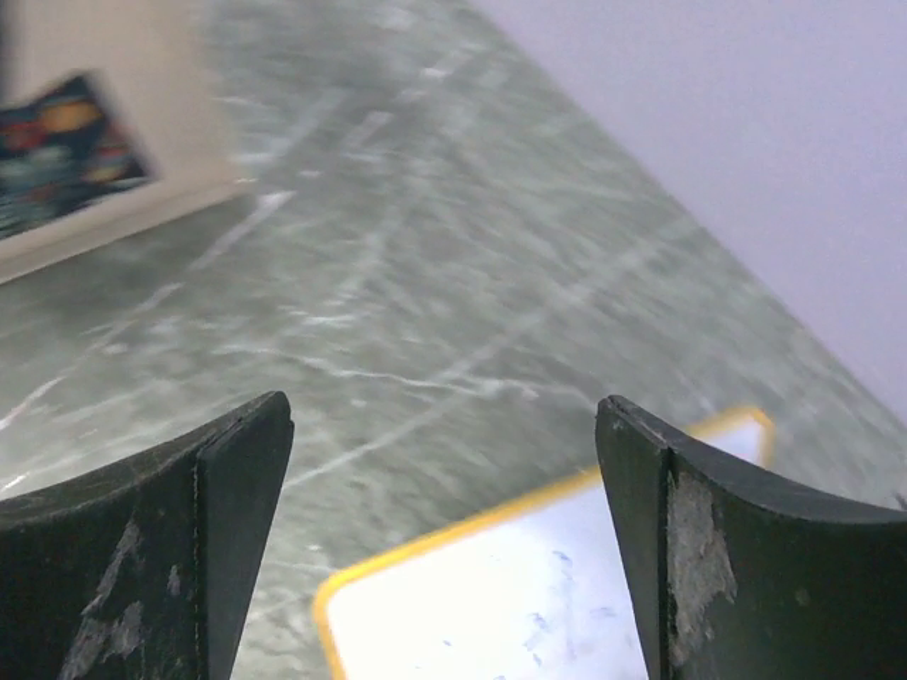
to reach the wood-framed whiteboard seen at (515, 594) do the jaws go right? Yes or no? yes
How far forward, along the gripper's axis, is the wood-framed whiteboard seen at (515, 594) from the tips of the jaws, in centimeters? 0.7 cm in the pointing direction.
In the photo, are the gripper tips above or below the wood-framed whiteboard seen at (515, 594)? The gripper tips appear above the wood-framed whiteboard seen at (515, 594) in the photo.
